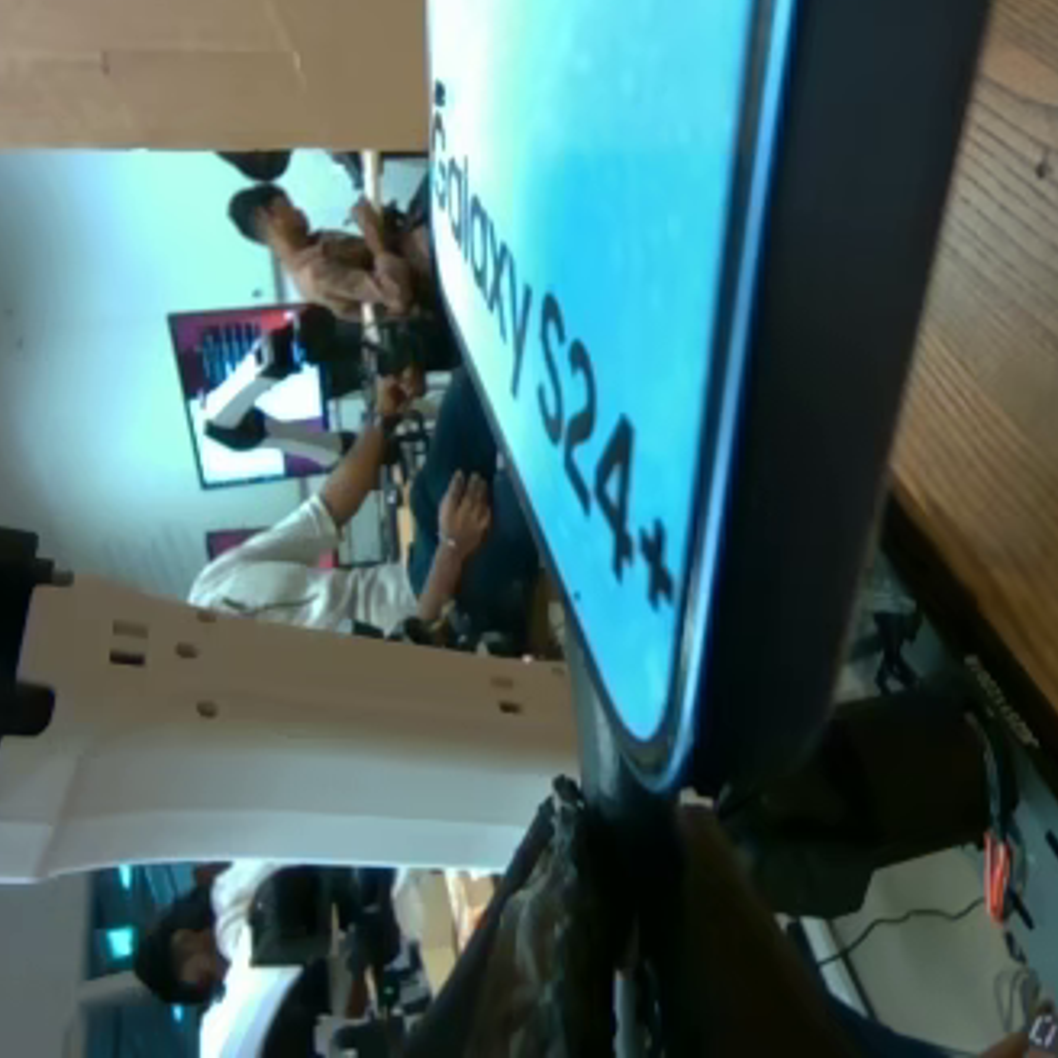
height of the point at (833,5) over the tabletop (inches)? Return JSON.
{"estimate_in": 9.7}
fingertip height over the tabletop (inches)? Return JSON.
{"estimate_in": 9.5}
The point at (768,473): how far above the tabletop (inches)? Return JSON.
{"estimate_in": 9.8}
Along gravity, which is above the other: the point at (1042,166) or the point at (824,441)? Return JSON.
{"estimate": "point at (824,441)"}
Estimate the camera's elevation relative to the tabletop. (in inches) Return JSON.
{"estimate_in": 10.5}
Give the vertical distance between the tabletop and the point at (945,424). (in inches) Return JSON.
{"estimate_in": 0.0}
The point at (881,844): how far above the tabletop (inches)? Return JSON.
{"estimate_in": 3.7}
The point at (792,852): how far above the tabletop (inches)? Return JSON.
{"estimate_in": 5.2}
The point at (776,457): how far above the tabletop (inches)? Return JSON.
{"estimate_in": 9.8}
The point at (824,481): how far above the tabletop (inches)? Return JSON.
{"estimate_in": 9.7}
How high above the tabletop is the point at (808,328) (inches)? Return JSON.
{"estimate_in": 9.7}
